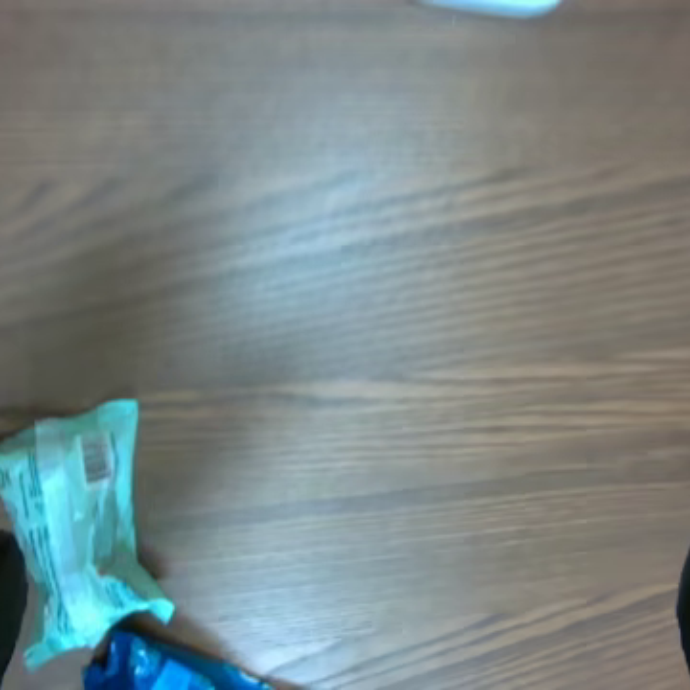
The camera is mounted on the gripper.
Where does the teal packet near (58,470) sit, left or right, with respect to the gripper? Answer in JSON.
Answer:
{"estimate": "left"}
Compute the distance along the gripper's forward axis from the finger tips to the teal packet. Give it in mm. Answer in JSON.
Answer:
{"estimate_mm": 183}
